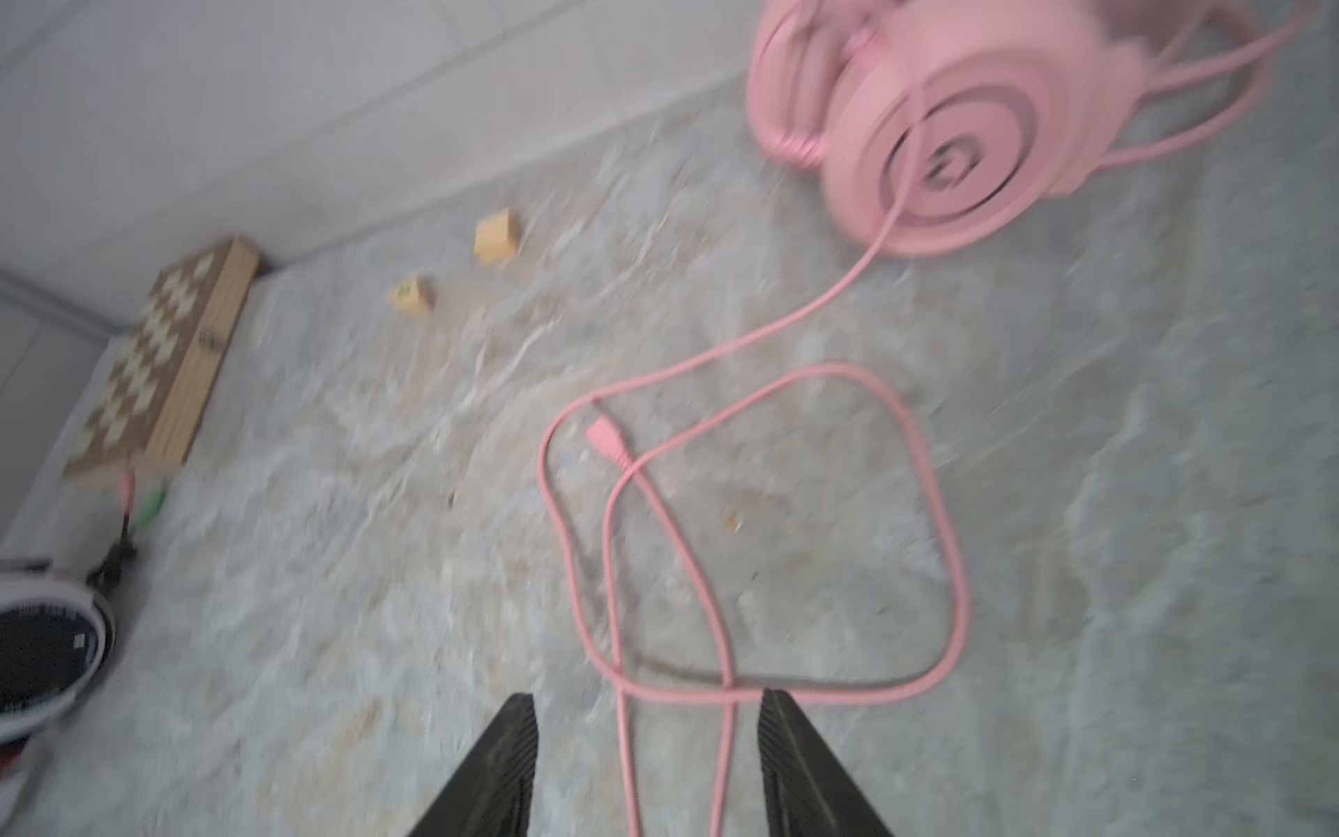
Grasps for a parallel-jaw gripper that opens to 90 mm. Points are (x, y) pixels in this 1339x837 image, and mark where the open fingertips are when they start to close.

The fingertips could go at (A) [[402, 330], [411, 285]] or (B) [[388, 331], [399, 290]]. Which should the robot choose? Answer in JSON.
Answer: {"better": "A", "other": "slips"}

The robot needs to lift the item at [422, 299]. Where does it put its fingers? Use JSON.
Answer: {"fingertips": [[404, 321], [430, 280]]}

